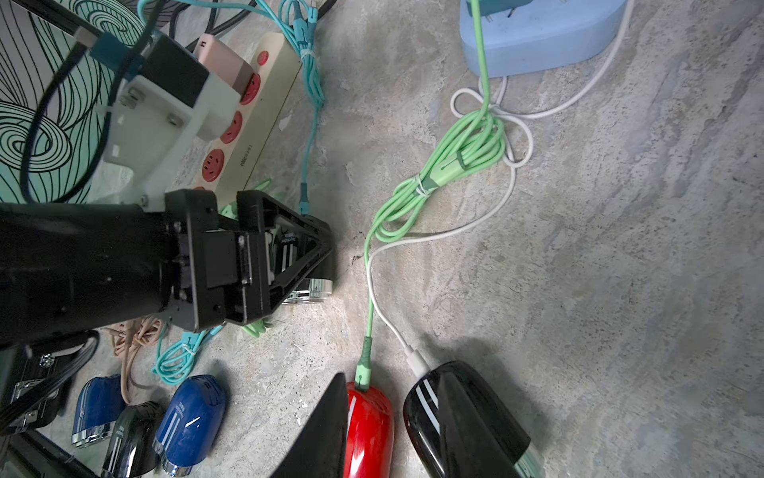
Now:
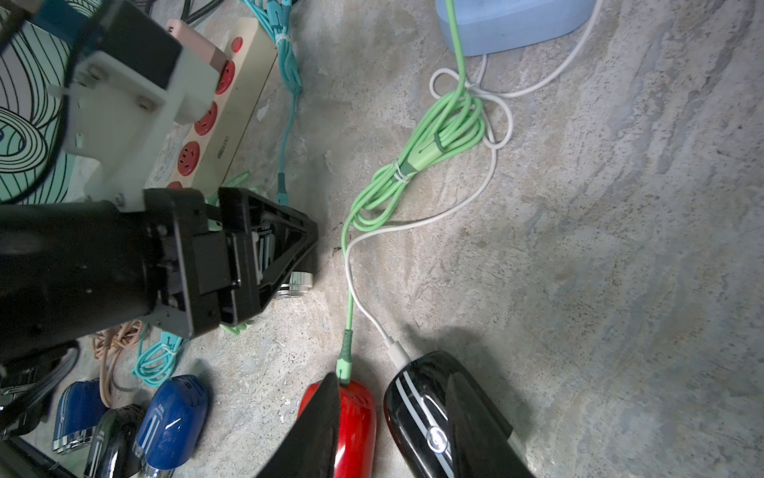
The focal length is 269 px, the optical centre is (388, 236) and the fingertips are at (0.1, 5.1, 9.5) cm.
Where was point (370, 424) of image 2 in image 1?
[388, 429]
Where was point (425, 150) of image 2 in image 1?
[447, 167]
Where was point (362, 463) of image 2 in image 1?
[380, 468]
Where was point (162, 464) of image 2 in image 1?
[181, 461]
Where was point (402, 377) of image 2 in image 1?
[423, 385]
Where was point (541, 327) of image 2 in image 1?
[558, 341]
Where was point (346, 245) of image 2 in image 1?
[368, 255]
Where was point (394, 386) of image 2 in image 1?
[414, 394]
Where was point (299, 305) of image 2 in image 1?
[317, 310]
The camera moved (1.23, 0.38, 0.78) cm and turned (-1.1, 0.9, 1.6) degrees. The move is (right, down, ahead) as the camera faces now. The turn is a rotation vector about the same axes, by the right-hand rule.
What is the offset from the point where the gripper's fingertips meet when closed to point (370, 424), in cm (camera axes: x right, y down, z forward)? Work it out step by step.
Match in image 1: (388, 429)
Lens distortion: small
Corrected for the turn = (388, 429) rotated by (1.1, -0.9, -1.6) degrees = (389, 421)
Parallax in x = 389 - 370 = 19 px
Pixels from centre = 389 - 388 = 1 px
Depth = (focal length × move right - pixels from centre × move ahead) / parallax = (269 × 1.23 - 1 × 0.78) / 19 = (330.87 - 0.78) / 19 = 330.09 / 19 = 17.4 cm
Right of the camera ≈ -1.2 cm
Down from the camera ≈ 11.4 cm
Offset = (right, down, depth) - fingertips = (-1.2, 11.4, 17.4) - (0.1, 5.1, 9.5) = (-1.3, 6.3, 7.9) cm
If I closed now, would that point be between the fingertips? no
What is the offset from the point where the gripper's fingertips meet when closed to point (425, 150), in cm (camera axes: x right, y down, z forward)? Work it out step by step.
Match in image 1: (447, 167)
Lens distortion: small
Corrected for the turn = (447, 167) rotated by (1.1, -0.9, -1.6) degrees = (441, 160)
Parallax in x = 441 - 425 = 16 px
Pixels from centre = 441 - 388 = 53 px
Depth = (focal length × move right - pixels from centre × move ahead) / parallax = (269 × 1.23 - 53 × 0.78) / 16 = (330.87 - 41.34) / 16 = 289.53 / 16 = 18.1 cm
Right of the camera ≈ 2.5 cm
Down from the camera ≈ -5.4 cm
Offset = (right, down, depth) - fingertips = (2.5, -5.4, 18.1) - (0.1, 5.1, 9.5) = (2.4, -10.5, 8.6) cm
If I closed now, would that point be between the fingertips? no
